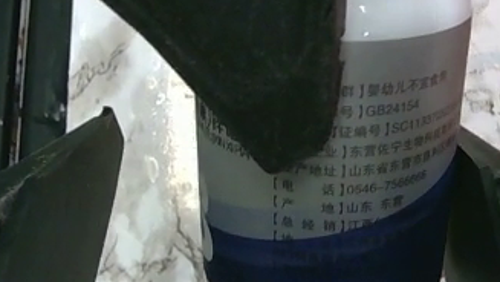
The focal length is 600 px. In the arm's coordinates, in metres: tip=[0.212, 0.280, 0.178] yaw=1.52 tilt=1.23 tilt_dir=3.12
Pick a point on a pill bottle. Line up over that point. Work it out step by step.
Pill bottle: pixel (324, 249)
Where the gripper would land: (268, 131)
Offset right in the picture ≈ 0.015 m
Offset up in the picture ≈ -0.029 m
Picture right, in the arm's axes = (cos(yaw), sin(yaw)) = (cos(1.52), sin(1.52)) = (0.051, 0.999)
Picture up, in the arm's axes = (-sin(yaw), cos(yaw)) = (-0.999, 0.051)
Move = offset right × picture right + offset up × picture up = 0.015 × (0.051, 0.999) + (-0.029) × (-0.999, 0.051) = (0.030, 0.014) m
New position = tip + move = (0.212, 0.280) + (0.030, 0.014) = (0.242, 0.294) m
Length of the move = √(0.030² + 0.014²) = 0.033 m
Lined up to begin with (within 0.02 m)? 0.033 ≥ 0.02, so no
